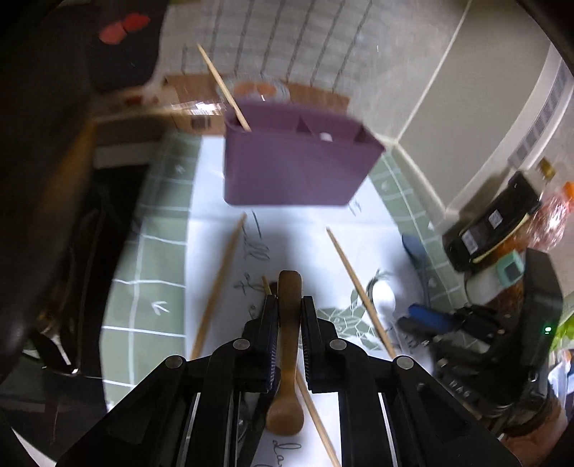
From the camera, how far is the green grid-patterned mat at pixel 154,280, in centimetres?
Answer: ~17.0 cm
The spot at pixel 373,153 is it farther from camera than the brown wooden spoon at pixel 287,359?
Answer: yes
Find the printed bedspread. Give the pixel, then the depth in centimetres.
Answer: not in view
